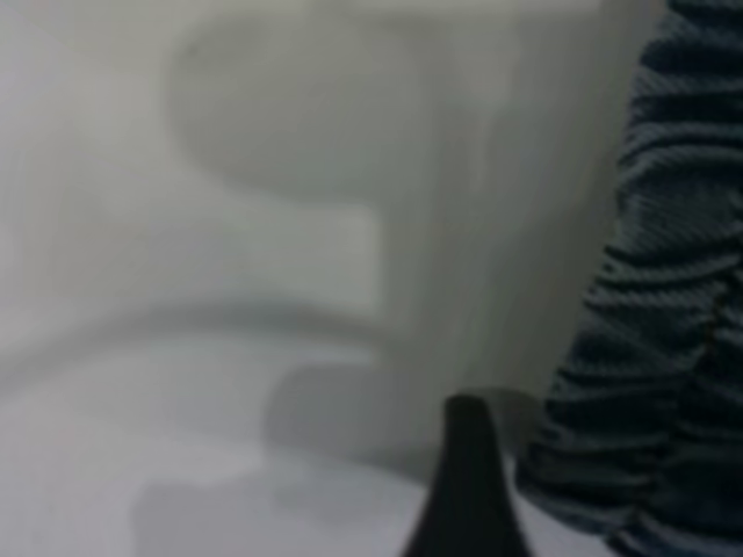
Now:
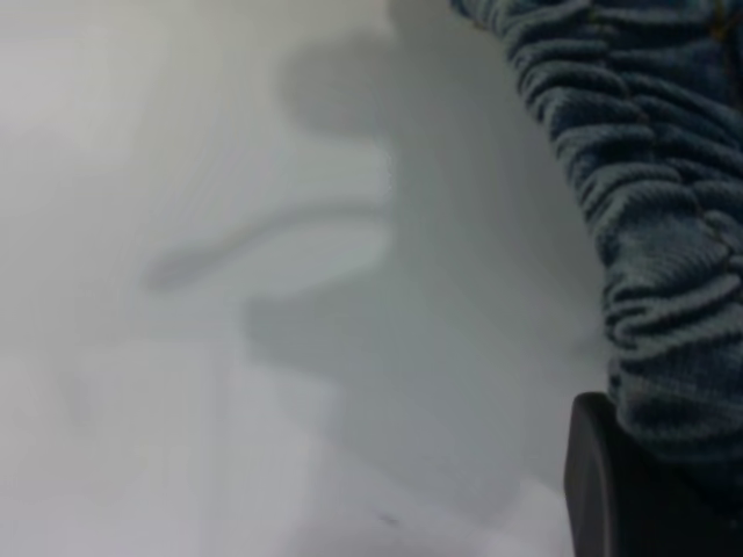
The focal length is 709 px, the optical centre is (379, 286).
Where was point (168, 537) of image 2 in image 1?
out of view
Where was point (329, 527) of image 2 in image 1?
out of view
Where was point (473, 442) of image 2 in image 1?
out of view
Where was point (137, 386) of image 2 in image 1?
out of view
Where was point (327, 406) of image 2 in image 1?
out of view
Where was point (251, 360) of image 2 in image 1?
out of view
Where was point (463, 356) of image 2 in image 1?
out of view
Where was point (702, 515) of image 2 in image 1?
on the gripper
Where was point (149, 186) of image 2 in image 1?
out of view
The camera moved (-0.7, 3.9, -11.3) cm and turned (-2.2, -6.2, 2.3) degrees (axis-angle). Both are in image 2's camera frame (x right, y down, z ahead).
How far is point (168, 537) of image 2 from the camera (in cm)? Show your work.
In image 1: out of view, so can't triangulate
Depth ≈ 21.7 cm
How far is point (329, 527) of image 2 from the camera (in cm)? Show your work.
In image 1: out of view, so can't triangulate
Depth ≈ 21.8 cm
